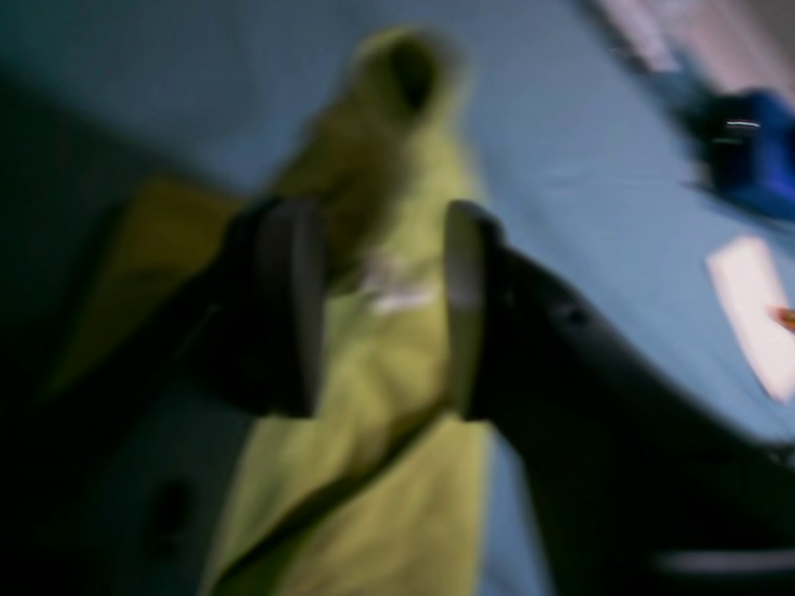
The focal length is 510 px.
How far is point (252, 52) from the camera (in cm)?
27.6
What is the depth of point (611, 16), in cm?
43.2
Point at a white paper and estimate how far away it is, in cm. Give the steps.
Location: (743, 271)
Opposite edges: (730, 243), (793, 393)
Apparent size = √((793 - 730)² + (393 - 243)²) = 163 px
True size ≈ 15.5 cm
Depth = focal length · true size / apparent size = 510 · 15.5 / 163 = 48.5 cm
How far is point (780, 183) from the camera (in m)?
0.45
